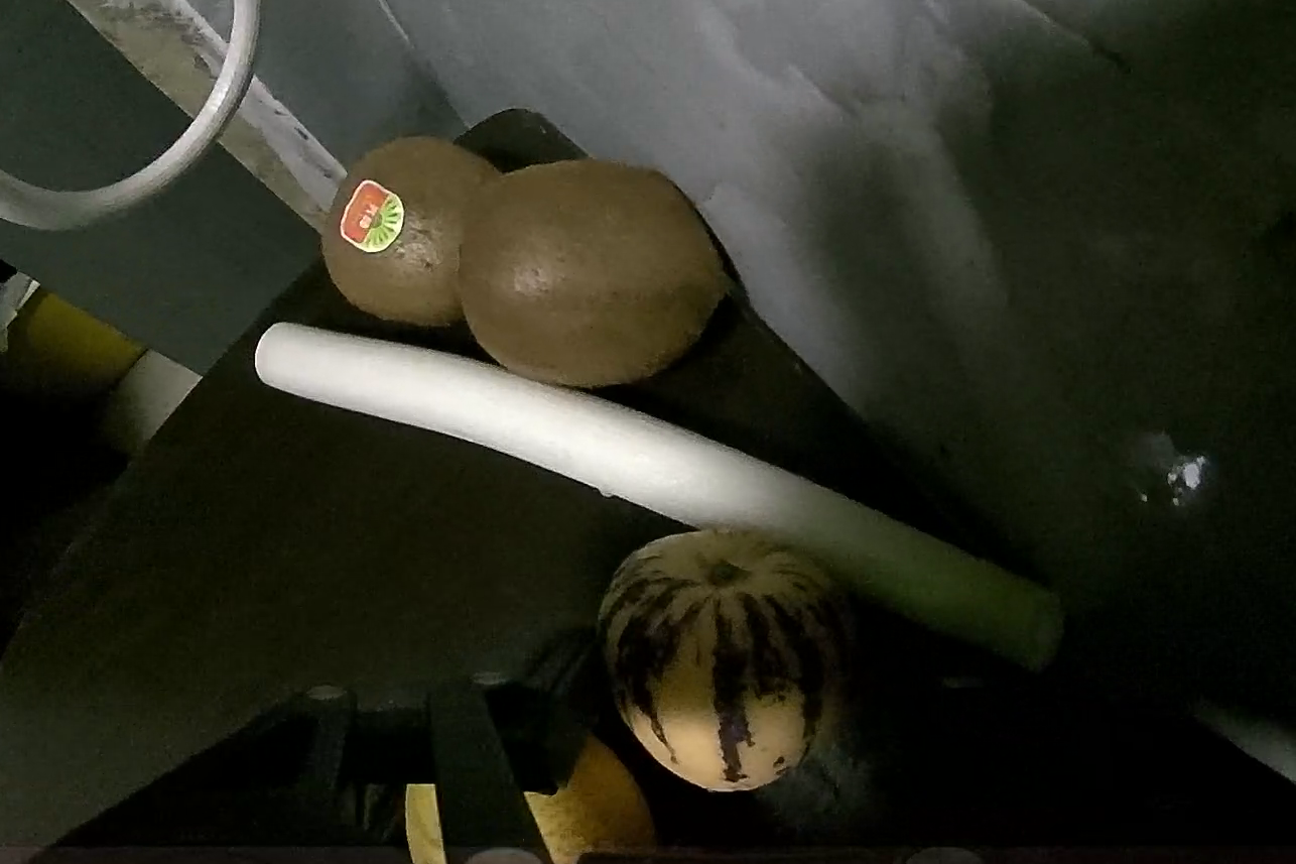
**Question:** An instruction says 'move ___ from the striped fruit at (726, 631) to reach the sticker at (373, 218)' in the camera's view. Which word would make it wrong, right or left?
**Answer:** Right.

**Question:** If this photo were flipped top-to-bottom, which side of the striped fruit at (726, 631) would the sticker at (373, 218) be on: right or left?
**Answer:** Left.

